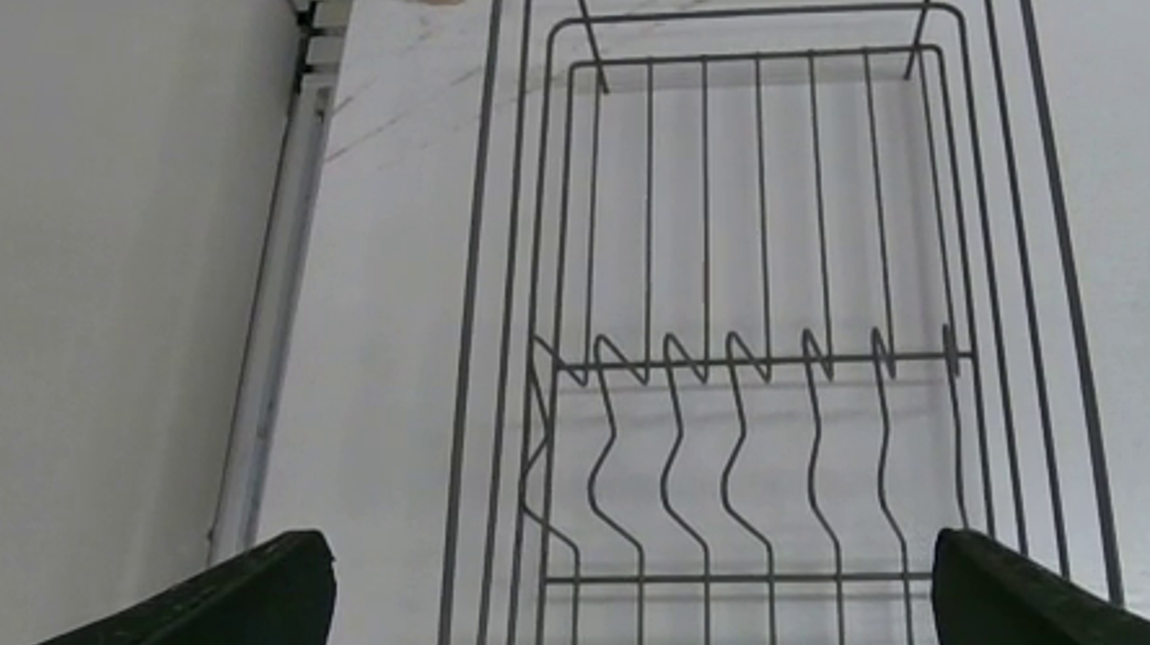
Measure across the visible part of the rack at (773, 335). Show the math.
Real size ~ 32.3 cm
Opposite edges: (464, 318), (1081, 318)
Size in pixels = 1081 - 464 = 617 px
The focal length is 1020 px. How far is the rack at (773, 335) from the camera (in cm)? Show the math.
Distance from the camera = focal length * real size / size in pixels = 1020 * 32.3 / 617 = 53.4 cm
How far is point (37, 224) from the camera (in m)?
0.42
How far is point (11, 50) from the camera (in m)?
0.40
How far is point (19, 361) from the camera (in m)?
0.41
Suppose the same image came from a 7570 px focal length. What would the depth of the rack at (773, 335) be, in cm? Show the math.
Distance from the camera = focal length * real size / size in pixels = 7570 * 32.3 / 617 = 396.3 cm
